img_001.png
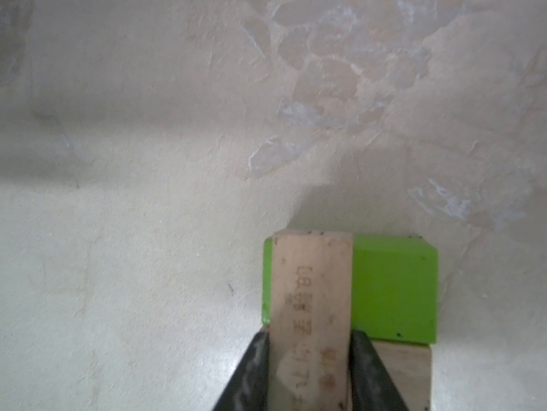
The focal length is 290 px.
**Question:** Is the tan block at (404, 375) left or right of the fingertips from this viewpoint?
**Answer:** right

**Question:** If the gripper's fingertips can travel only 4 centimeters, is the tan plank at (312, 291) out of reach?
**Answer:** no

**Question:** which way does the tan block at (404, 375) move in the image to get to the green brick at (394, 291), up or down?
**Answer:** up

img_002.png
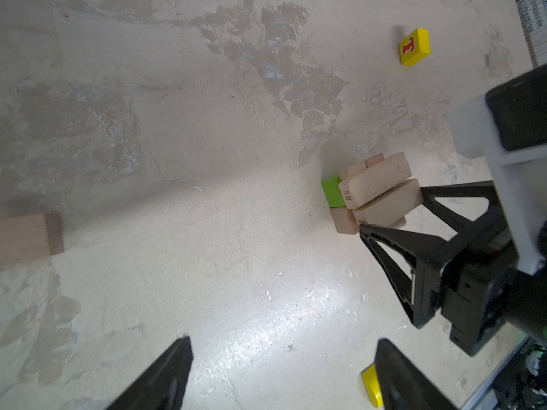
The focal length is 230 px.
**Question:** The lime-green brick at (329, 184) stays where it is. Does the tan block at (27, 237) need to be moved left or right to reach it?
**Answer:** right

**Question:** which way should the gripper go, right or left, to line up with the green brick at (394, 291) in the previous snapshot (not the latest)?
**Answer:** right

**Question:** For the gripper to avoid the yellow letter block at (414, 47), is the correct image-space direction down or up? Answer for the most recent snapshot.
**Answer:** down

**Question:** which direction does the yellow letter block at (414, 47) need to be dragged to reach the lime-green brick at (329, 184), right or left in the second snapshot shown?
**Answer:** left

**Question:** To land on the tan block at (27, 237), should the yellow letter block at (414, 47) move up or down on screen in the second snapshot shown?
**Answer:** down

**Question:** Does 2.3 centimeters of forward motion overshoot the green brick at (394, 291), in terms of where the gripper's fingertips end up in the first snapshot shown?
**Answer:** yes

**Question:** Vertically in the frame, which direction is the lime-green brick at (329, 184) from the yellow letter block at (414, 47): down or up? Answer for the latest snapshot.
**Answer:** down

